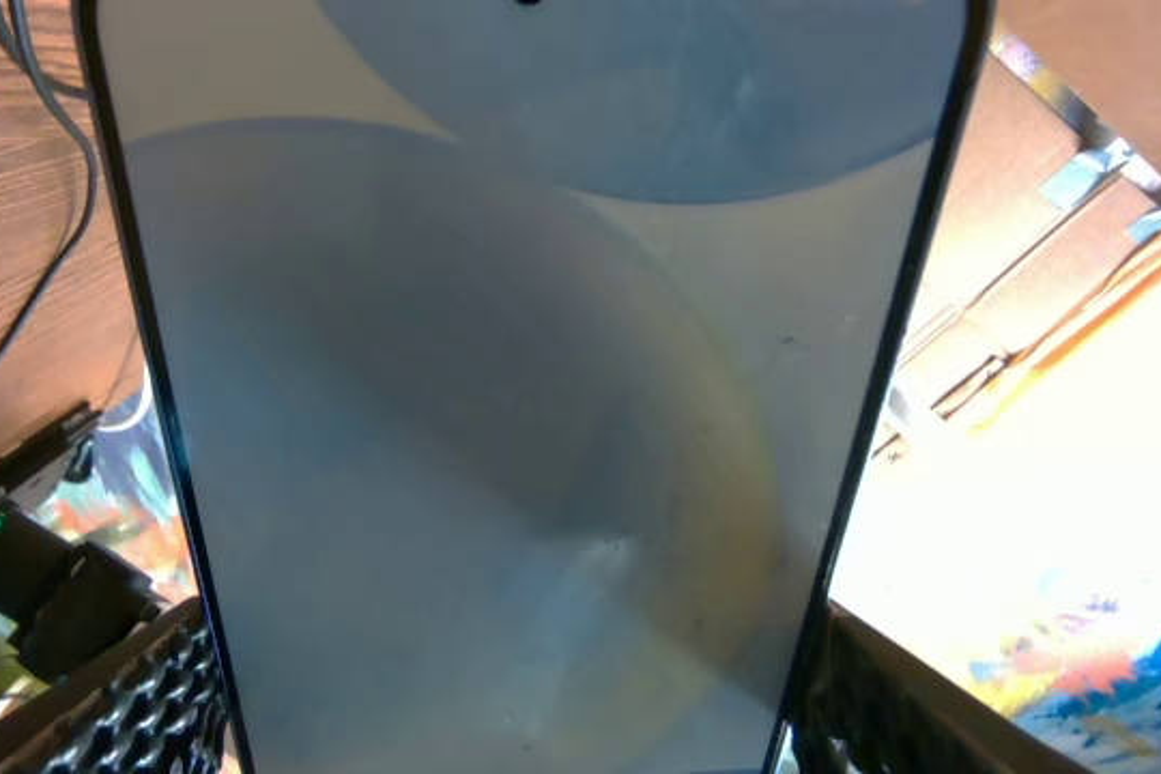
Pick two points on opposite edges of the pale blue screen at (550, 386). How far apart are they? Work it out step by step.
Actual span ≈ 7.6 cm
Endpoints: (158, 386), (886, 386)
Span in pixels = 886 - 158 = 728 px
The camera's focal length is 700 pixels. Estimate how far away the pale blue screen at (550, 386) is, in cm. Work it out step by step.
Distance = focal length * actual span / span in pixels = 700 * 7.6 / 728 = 7.3 cm
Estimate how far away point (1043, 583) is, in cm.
101.7
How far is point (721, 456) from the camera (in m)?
0.076
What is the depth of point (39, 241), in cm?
38.7
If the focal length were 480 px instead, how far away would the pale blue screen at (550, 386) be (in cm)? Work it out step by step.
Distance = focal length * actual span / span in pixels = 480 * 7.6 / 728 = 5.0 cm
